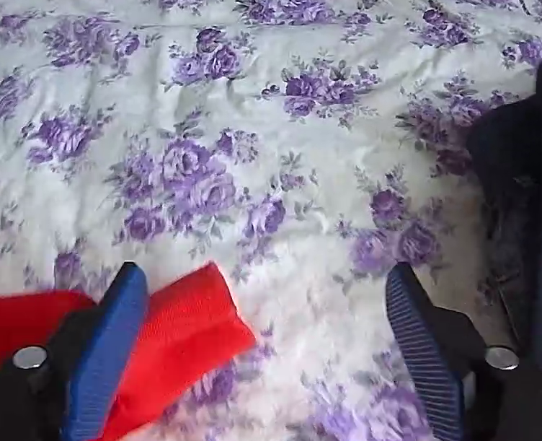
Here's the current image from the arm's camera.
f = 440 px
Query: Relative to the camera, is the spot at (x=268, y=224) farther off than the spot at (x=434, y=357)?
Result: Yes
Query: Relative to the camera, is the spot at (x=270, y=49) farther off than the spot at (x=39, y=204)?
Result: Yes
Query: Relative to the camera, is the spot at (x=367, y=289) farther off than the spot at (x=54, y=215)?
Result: No
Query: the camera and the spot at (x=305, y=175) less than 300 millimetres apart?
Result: Yes
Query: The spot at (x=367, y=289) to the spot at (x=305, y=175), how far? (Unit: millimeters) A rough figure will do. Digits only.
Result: 65
